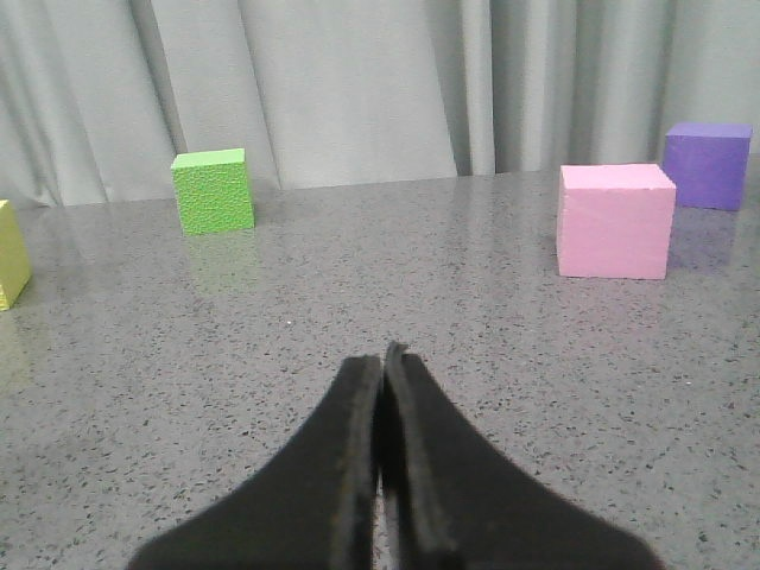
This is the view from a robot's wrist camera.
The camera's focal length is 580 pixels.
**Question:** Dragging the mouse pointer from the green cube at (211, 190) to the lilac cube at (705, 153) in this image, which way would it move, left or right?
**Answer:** right

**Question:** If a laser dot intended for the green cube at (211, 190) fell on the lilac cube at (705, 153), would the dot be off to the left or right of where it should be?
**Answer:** right

